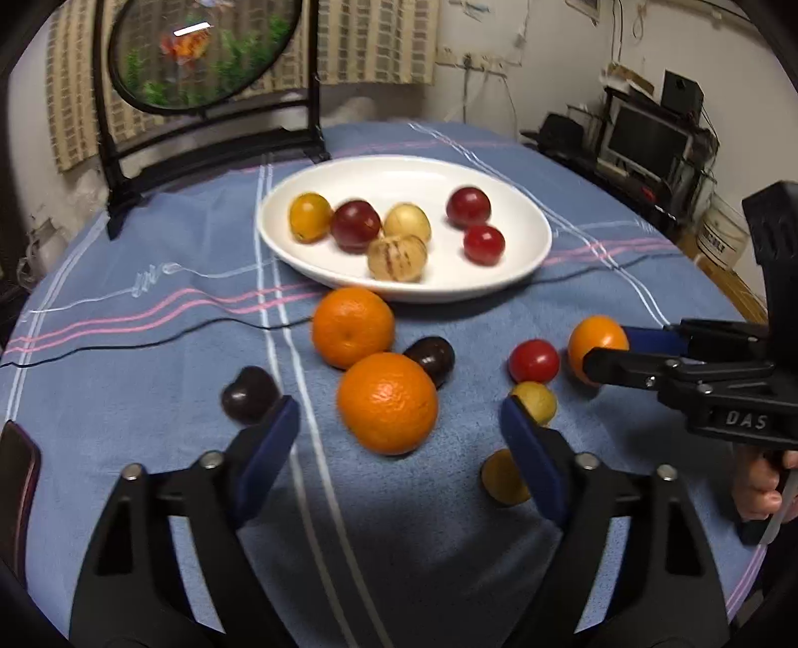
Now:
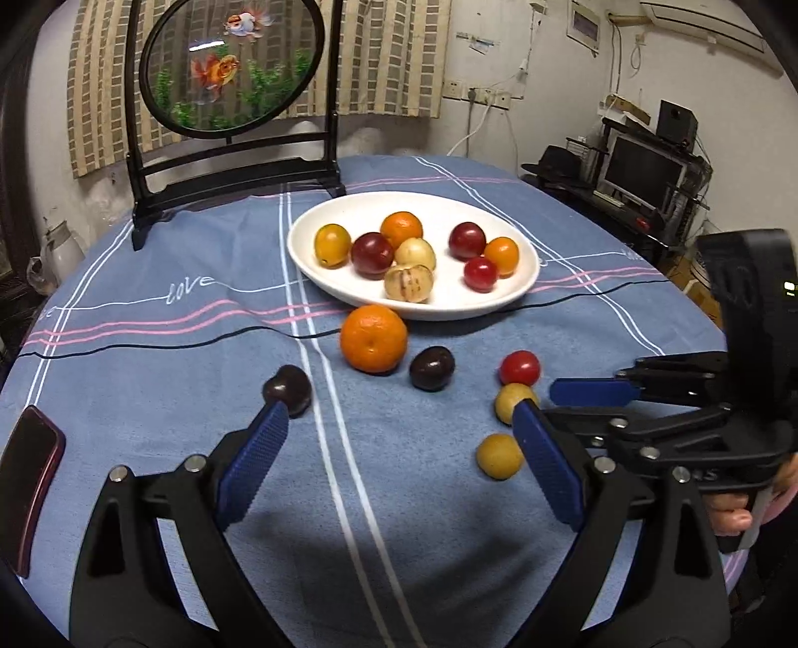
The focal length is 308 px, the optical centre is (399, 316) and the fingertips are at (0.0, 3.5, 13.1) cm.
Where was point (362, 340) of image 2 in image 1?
[337, 332]
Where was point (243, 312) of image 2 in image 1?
[207, 302]
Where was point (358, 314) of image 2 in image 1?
[332, 300]
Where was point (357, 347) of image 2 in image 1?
[332, 340]
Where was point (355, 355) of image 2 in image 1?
[331, 350]
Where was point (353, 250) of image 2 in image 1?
[332, 222]
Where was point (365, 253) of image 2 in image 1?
[346, 224]
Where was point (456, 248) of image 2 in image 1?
[455, 215]
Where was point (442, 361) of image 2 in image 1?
[438, 355]
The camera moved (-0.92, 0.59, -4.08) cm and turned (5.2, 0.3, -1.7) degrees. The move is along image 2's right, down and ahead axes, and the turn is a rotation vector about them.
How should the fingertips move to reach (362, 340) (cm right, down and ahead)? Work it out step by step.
In image 1: (337, 332)
Lens distortion: small
Corrected for the turn = (337, 332) rotated by (-5.2, -0.3, 1.7) degrees = (334, 358)
Shift in x = 334 - 362 = -28 px
Pixels from centre = 334 - 399 = -65 px
Depth = (focal length * move right - pixels from centre * move ahead) / shift = (308 * (-0.92) - (-65) * (-4.08)) / (-28) = (-283.36 - 265.2) / (-28) = -548.56 / (-28) = 19.6 cm
Right of the camera = (x - centre x) * depth / focal length = (362 - 399) * 19.6 / 308 = -2.4 cm
Down from the camera = (y - centre y) * depth / focal length = (340 - 316) * 19.6 / 308 = 1.5 cm
From the fingertips = (right, down, depth) - fingertips = (-2.4, 1.5, 19.6) - (0.0, 3.5, 13.1) = (-2.4, -2.0, 6.5) cm
Between the fingers? no
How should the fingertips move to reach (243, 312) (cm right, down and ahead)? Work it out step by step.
In image 1: (207, 302)
Lens distortion: too large to triangulate
Depth by eye ~ 22.3 cm
Right of the camera ~ -12.4 cm
Down from the camera ~ -0.3 cm
From the fingertips = (right, down, depth) - fingertips = (-12.4, -0.3, 22.3) - (0.0, 3.5, 13.1) = (-12.4, -3.8, 9.2) cm
Between the fingers? no
